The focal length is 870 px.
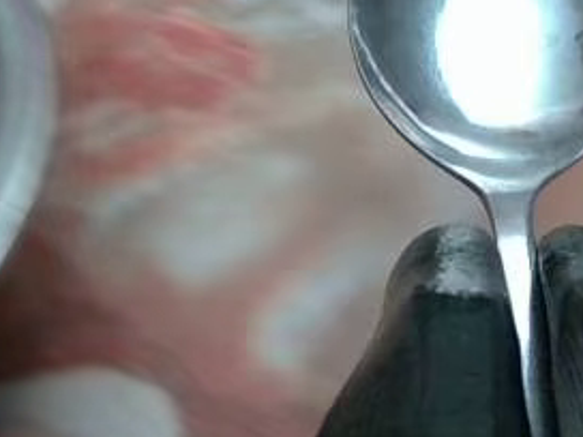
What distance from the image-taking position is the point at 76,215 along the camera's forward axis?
17.9 centimetres

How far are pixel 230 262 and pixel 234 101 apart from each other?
0.053 metres

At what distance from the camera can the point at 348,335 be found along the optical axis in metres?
0.155

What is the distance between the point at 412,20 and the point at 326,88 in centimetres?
9.3

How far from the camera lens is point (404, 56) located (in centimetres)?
12.0

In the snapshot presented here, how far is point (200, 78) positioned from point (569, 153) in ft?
0.391

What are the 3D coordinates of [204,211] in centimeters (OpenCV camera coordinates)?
(-1.7, -0.1, 18.0)

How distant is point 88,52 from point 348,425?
0.176m

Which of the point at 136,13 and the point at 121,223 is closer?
the point at 121,223

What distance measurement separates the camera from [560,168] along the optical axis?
0.114m

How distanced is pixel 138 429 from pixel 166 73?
0.102 m

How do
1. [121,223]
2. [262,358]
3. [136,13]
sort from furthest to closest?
1. [136,13]
2. [121,223]
3. [262,358]

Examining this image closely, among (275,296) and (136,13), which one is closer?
(275,296)

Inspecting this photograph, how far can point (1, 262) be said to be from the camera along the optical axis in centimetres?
11.2

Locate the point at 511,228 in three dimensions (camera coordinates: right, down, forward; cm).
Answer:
(2.8, 0.1, 10.8)

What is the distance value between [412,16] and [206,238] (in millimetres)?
71

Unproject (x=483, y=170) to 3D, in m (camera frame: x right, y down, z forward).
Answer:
(0.026, -0.006, 0.115)

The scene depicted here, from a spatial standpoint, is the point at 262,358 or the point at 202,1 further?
the point at 202,1

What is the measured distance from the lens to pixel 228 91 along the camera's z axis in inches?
8.32

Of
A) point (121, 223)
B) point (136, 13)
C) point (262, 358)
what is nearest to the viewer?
point (262, 358)

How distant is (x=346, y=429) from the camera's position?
0.212 feet

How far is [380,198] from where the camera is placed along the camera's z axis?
0.600 feet

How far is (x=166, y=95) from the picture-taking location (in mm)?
210
